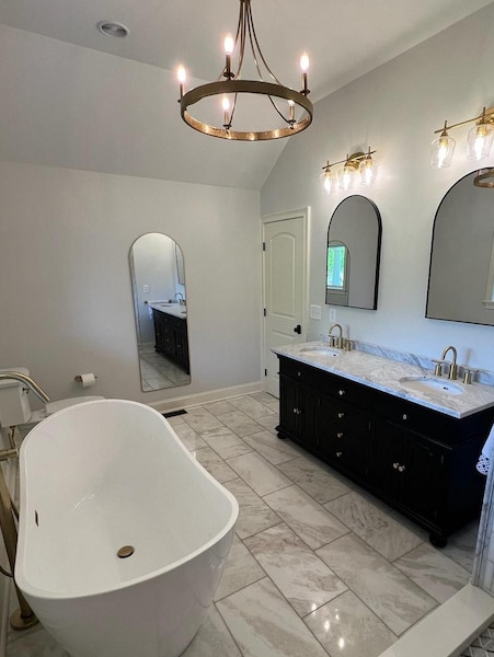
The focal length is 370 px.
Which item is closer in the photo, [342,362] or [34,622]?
[34,622]

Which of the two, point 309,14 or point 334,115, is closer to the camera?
point 309,14

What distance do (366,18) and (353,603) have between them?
3.15 m

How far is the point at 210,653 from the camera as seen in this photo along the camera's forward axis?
143cm

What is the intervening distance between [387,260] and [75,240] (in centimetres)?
276

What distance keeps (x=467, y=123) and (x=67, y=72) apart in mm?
2610

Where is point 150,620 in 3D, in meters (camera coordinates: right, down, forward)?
(-0.31, 0.95, 1.14)

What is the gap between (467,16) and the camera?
217 cm

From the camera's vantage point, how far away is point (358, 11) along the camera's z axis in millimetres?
2186

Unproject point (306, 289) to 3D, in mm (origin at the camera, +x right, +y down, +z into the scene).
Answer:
(608, -359, 3675)

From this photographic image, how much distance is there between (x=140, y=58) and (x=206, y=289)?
2039 millimetres

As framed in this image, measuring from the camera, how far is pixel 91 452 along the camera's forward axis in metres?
2.55

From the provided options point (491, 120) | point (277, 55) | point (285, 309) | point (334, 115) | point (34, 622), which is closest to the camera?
point (34, 622)

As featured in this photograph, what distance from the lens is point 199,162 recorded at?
3.80 meters

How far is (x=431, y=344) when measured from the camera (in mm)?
2494

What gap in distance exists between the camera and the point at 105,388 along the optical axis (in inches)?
153

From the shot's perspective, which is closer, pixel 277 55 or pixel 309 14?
pixel 309 14

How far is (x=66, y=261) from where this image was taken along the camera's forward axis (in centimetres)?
360

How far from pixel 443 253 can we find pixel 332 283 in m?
1.08

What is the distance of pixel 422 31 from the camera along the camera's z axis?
235cm

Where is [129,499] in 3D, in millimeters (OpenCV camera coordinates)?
(-735, 1107, 2317)

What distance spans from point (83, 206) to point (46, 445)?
2.26 m

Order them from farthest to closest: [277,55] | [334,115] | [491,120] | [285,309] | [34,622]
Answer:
[285,309], [334,115], [277,55], [491,120], [34,622]
